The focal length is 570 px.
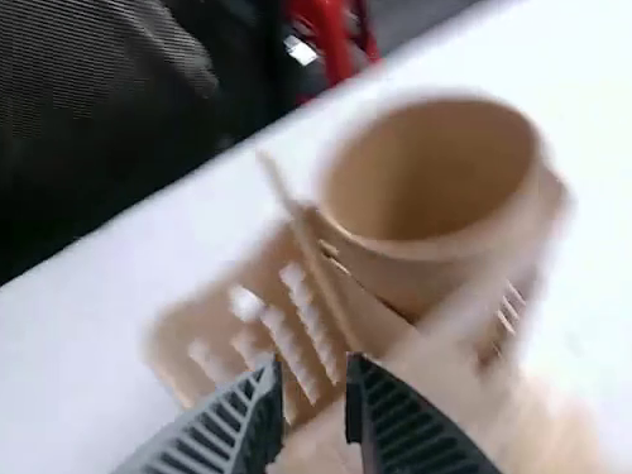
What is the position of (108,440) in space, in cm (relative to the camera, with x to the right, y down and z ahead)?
(-12.1, 11.9, 33.1)

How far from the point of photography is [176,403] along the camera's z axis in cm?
33.6

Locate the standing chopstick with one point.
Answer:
(297,229)

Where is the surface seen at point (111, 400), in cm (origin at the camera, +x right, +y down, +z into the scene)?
(-12.4, 9.9, 34.4)

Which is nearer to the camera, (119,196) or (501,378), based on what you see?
(501,378)

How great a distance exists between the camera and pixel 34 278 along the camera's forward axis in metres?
0.404

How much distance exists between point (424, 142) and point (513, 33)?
29.6 cm

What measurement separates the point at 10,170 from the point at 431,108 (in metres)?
0.482

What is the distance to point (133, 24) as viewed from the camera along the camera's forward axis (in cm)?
50.9

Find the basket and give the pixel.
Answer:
(290, 319)

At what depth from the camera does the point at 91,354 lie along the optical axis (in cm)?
36.4

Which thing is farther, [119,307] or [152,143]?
[152,143]

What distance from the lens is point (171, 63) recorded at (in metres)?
0.557

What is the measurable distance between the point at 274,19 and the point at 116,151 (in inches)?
8.25

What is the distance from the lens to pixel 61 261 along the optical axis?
40.8 cm

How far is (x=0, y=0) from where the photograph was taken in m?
0.427

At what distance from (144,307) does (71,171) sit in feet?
0.887

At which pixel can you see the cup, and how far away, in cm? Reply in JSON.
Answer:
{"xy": [430, 196], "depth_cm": 23.2}

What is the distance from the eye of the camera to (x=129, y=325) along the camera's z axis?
1.217 feet

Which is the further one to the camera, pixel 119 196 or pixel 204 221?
pixel 119 196
